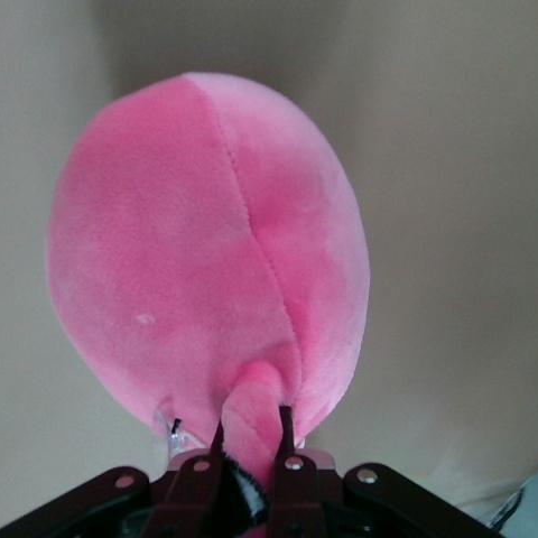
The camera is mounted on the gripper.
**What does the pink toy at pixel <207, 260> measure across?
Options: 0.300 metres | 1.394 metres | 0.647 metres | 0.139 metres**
0.139 metres

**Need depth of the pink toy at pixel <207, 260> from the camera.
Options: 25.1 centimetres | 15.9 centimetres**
15.9 centimetres

